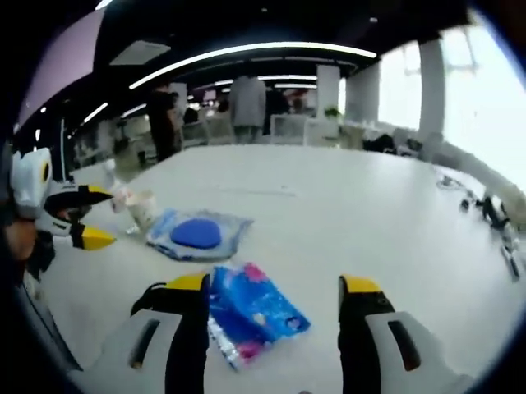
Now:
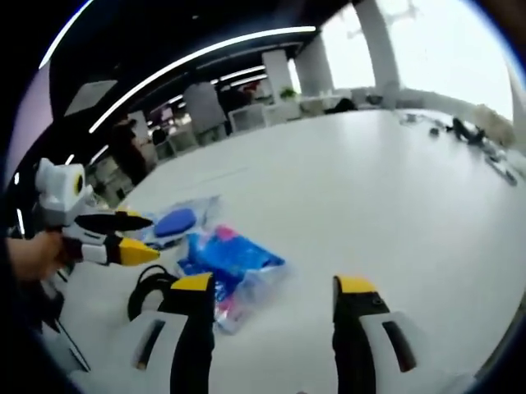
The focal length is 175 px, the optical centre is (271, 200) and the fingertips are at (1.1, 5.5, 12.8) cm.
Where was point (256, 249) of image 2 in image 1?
[282, 299]
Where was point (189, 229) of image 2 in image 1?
[213, 250]
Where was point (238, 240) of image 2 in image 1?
[266, 284]
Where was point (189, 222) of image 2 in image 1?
[215, 241]
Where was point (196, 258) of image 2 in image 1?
[221, 296]
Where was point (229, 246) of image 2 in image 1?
[256, 290]
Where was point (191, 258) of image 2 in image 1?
[215, 294]
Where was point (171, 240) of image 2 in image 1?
[190, 255]
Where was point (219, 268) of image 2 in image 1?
[244, 314]
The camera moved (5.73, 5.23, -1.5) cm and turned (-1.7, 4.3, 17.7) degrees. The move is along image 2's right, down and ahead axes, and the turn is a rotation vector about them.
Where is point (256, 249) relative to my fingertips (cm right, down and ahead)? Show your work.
Match in image 1: (282, 299)
Lens distortion: too large to triangulate
Depth by eye ≈ 21.6 cm
Right of the camera ≈ -1.8 cm
Down from the camera ≈ 6.3 cm
From the fingertips = (right, down, depth) - fingertips = (-1.8, 6.3, 21.6) - (1.1, 5.5, 12.8) = (-2.9, 0.8, 8.8) cm
Between the fingers? no
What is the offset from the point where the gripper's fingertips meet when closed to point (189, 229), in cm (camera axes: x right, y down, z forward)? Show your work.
Match in image 1: (213, 250)
Lens distortion: small
Without the rotation = (213, 250) rotated by (1.7, -4.3, -17.7) degrees = (217, 263)
Parallax in y = 263 - 229 = 34 px
Pixels from centre = 263 - 200 = 63 px
Depth = (focal length × move down - pixels from centre × move ahead) / parallax = (175 × 5.23 - 63 × (-1.5)) / 34 = (915.25 - (-94.5)) / 34 = 1009.75 / 34 = 29.7 cm
Right of the camera ≈ -15.3 cm
Down from the camera ≈ 5.5 cm
From the fingertips = (right, down, depth) - fingertips = (-15.3, 5.5, 29.7) - (1.1, 5.5, 12.8) = (-16.4, 0.0, 16.9) cm
Between the fingers? no
